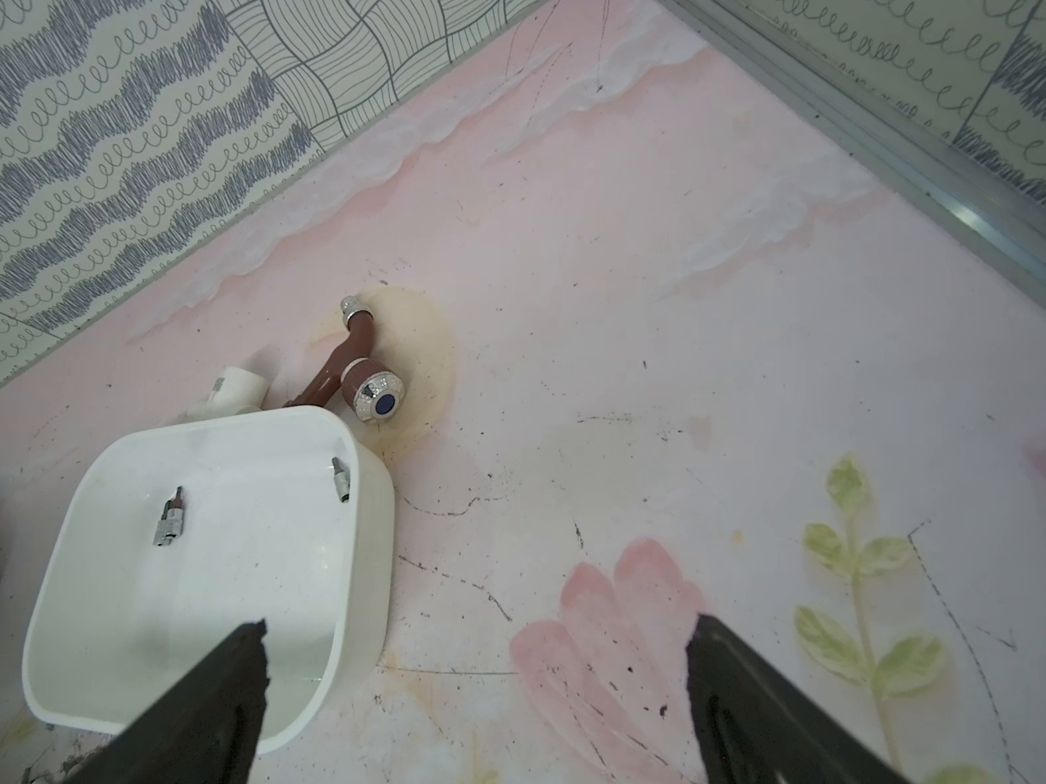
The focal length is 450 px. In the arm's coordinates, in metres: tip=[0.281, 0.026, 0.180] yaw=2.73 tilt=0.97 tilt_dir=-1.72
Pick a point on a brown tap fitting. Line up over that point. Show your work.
Brown tap fitting: pixel (368, 385)
Spot straight below the gripper: (587, 634)
Gap right in the picture ≈ -0.123 m
Gap up in the picture ≈ 0.137 m
Picture right, in the arm's axes = (cos(yaw), sin(yaw)) = (cos(2.73), sin(2.73)) = (-0.916, 0.400)
Picture up, in the arm's axes = (-sin(yaw), cos(yaw)) = (-0.400, -0.916)
Move = gap right * picture right + gap up * picture up = -0.123 * (-0.916, 0.400) + 0.137 * (-0.400, -0.916) = (0.058, -0.175) m
Goal = tip + move = (0.281, 0.026) + (0.058, -0.175) = (0.339, -0.149) m
Length of the move = sqrt(0.058^2 + (-0.175)^2) = 0.184 m
Lined up before moving (within 0.02 m)? 0.184 >= 0.02, so no
